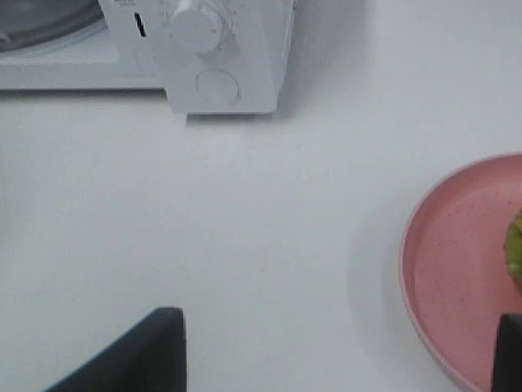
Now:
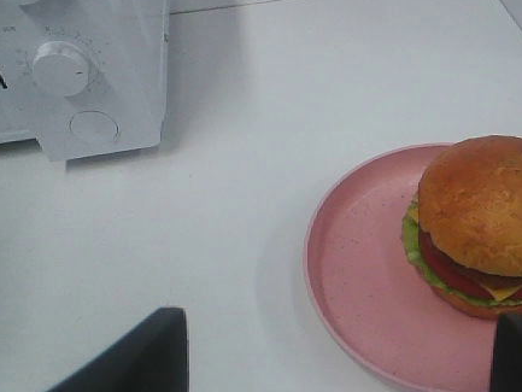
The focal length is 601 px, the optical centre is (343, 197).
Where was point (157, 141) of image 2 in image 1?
[272, 108]
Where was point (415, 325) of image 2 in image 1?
hidden
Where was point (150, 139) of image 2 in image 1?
[266, 105]
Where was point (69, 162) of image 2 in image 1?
[190, 116]
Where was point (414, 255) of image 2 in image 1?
[514, 266]
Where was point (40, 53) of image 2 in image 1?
[180, 7]
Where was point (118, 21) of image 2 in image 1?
out of view
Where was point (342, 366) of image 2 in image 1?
[422, 364]
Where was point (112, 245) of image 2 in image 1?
[217, 202]
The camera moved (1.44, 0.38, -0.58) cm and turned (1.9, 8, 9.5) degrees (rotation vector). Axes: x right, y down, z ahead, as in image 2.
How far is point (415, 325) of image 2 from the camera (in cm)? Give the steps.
Match in image 1: hidden, so can't triangulate
Depth ~ 39.4 cm
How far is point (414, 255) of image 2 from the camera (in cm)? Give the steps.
Match in image 1: (514, 266)
Lens distortion: small
With the camera's turn undone = (514, 266) rotated by (-1.9, -8, -9.5) degrees = (437, 262)
Disparity in x = 437 - 414 = 23 px
Pixels from centre = 437 - 343 = 94 px
Depth = (focal length * move right - pixels from centre * move ahead) / disparity = (601 * 1.44 - 94 * (-0.58)) / 23 = (865.44 - (-54.52)) / 23 = 919.96 / 23 = 40.0 cm
